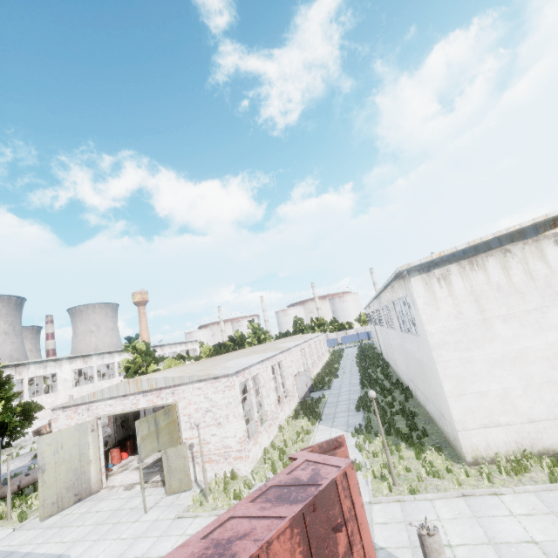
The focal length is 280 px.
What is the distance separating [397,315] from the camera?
18.6 meters

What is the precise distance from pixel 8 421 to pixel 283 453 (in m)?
18.0

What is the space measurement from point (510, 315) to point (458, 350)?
7.96ft

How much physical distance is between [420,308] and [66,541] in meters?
17.8

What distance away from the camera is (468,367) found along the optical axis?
11.2 metres

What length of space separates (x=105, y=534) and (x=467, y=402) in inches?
620

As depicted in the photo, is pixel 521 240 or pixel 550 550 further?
pixel 521 240

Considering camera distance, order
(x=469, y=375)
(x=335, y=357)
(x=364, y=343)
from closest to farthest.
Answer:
1. (x=469, y=375)
2. (x=335, y=357)
3. (x=364, y=343)

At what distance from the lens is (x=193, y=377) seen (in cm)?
1523

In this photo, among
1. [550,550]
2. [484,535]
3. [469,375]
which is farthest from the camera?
[469,375]

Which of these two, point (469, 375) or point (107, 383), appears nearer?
point (469, 375)

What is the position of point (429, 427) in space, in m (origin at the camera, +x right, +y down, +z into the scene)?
(8.03, 7.94, 14.90)

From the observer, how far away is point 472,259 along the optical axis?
38.4 feet

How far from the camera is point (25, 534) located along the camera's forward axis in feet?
42.5

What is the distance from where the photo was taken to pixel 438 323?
1170cm

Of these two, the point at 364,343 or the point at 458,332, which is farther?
the point at 364,343

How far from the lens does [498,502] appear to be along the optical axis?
28.3 ft

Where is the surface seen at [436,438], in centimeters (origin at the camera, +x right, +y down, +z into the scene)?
(766, 775, 1359)

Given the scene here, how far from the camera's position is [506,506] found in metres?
8.43

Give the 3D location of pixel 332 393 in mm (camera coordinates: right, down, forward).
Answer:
(5144, 10999, 26766)

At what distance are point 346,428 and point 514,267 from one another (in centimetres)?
1257

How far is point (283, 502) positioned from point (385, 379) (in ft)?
80.5

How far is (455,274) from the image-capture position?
38.7 ft
